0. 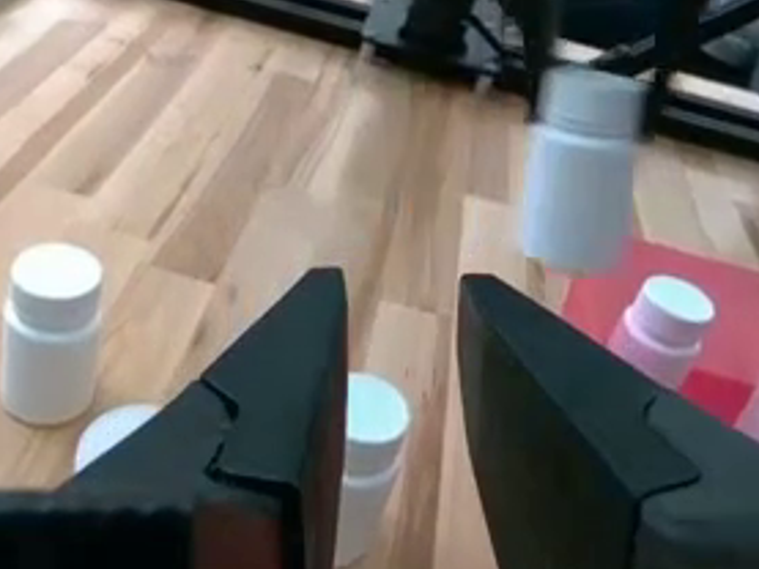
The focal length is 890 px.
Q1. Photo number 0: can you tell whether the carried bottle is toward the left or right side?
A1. right

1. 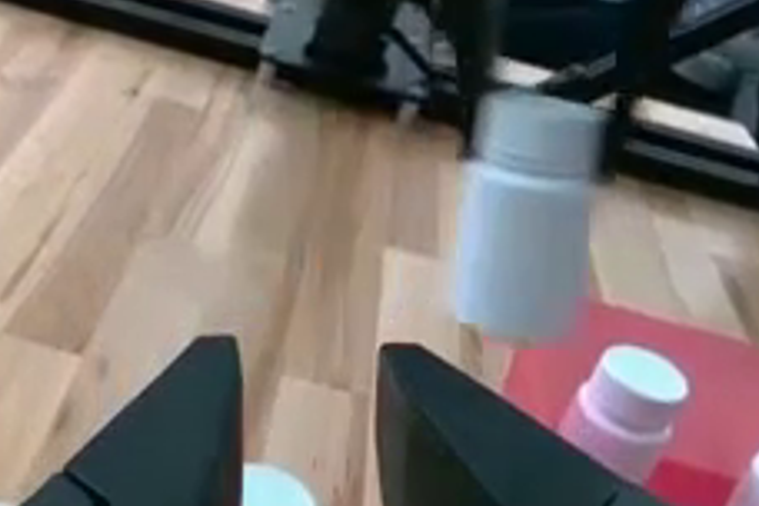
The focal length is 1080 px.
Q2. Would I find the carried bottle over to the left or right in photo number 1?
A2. right

